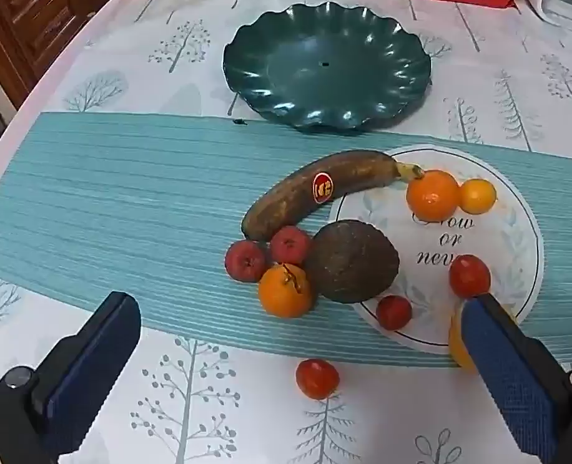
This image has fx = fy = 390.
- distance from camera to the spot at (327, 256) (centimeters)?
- 26.1 centimeters
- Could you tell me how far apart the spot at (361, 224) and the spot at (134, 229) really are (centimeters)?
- 20.4 centimeters
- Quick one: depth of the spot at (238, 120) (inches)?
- 15.6 inches
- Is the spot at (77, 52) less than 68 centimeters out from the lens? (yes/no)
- Yes
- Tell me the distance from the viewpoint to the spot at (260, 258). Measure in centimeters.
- 29.4 centimeters
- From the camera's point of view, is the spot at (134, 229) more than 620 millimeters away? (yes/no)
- No
